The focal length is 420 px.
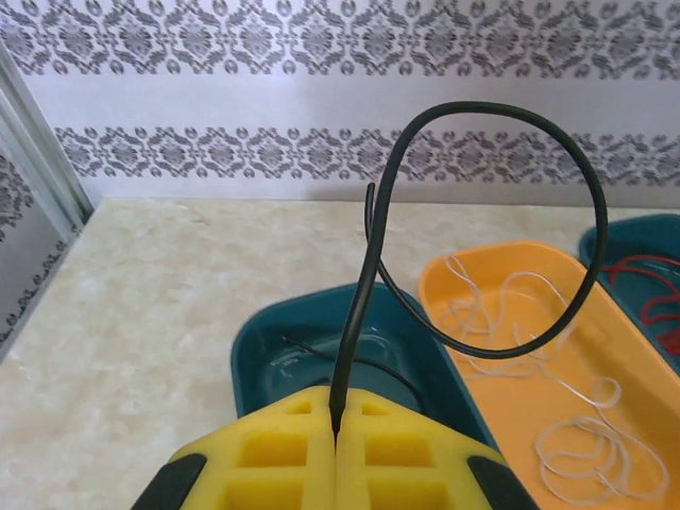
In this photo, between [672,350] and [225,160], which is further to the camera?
[225,160]

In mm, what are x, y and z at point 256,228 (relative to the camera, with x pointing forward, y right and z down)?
(519, -95, -37)

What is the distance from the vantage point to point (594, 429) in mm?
348

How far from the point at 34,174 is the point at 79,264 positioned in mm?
124

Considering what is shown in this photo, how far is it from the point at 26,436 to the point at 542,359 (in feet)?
1.524

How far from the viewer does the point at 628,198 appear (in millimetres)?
533

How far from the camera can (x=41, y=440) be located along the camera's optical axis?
0.350m

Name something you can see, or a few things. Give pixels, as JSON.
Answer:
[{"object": "black cable", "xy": [354, 319]}]

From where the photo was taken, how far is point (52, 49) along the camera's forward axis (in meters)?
0.420

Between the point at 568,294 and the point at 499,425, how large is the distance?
147 millimetres

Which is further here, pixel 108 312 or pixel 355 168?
pixel 355 168

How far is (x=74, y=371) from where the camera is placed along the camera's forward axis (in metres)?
0.391

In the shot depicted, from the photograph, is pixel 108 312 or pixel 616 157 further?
pixel 616 157

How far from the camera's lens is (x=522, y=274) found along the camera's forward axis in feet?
1.413

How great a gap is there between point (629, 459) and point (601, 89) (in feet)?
1.168

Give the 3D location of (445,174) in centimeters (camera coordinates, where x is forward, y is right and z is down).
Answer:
(51.8, 14.0, -10.4)

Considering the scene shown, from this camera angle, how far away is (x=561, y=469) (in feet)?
1.079

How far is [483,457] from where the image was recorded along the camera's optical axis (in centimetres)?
6.3
